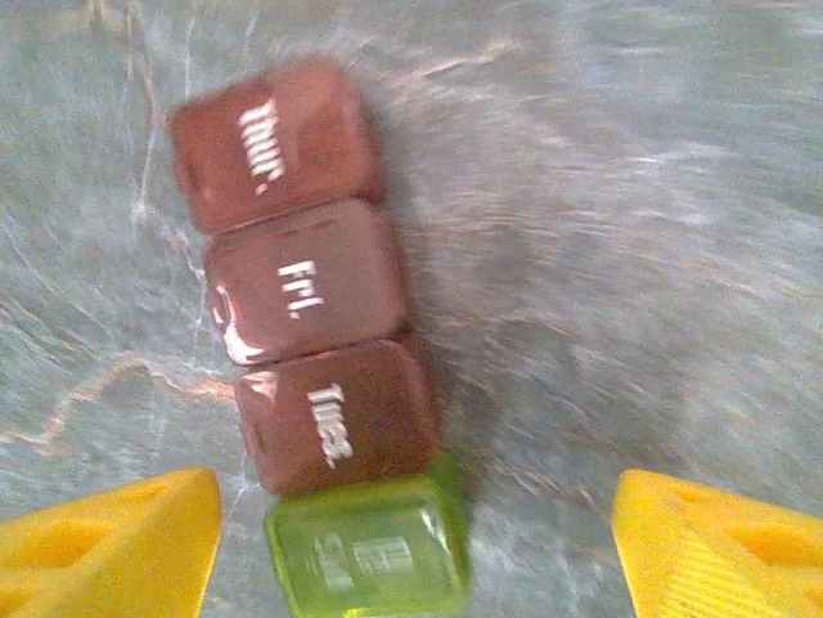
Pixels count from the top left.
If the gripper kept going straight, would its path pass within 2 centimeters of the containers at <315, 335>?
No
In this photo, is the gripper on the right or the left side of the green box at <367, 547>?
Right
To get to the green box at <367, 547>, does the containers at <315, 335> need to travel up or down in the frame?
Down
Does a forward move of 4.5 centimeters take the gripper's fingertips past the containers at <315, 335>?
Yes
